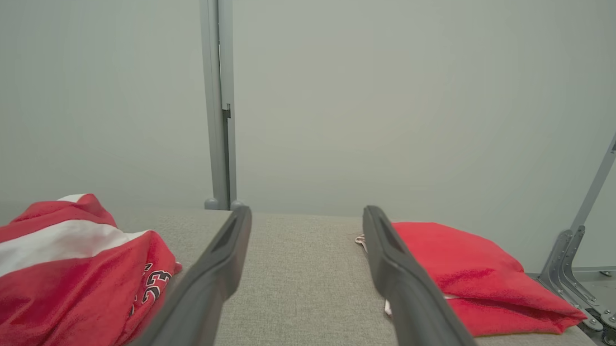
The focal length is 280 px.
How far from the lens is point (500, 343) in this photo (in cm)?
24.3

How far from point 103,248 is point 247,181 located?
51.7 centimetres

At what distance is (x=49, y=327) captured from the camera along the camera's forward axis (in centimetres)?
16.5

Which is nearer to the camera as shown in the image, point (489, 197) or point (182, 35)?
point (182, 35)

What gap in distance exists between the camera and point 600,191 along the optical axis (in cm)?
75.9

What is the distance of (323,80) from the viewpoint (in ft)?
2.16

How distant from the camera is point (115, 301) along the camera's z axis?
196mm

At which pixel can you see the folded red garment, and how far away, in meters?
(464, 267), 0.283 meters

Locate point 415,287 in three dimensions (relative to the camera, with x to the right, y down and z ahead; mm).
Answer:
(28, 30, 70)

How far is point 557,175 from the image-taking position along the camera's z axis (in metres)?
0.75

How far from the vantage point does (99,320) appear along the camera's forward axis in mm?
181

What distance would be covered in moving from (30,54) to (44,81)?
6.3 centimetres

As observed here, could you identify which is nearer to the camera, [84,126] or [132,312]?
[132,312]

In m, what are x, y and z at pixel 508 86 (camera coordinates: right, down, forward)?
(0.477, -0.207, 0.668)

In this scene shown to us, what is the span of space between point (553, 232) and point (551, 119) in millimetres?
358

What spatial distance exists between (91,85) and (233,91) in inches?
13.31

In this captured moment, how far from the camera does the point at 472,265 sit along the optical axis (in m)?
0.29

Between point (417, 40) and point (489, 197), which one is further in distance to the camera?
point (489, 197)
